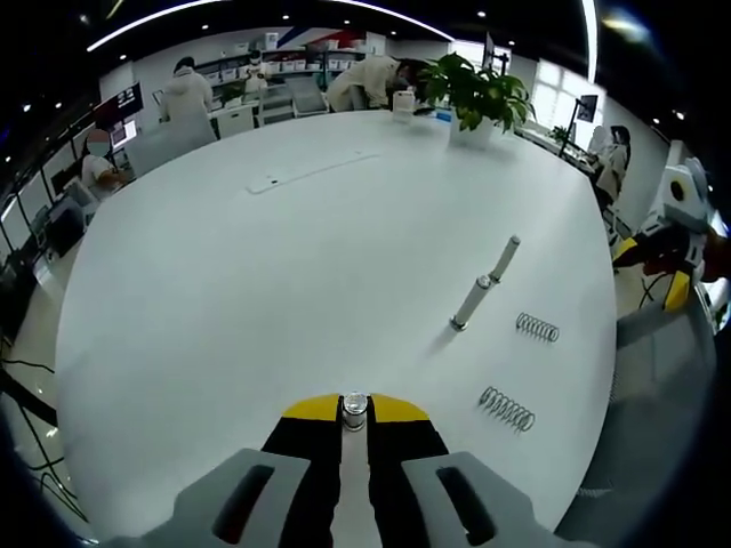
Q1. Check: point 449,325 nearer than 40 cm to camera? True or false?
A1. True.

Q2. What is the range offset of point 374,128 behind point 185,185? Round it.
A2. 29 cm.

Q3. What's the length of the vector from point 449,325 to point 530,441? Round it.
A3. 13 cm.

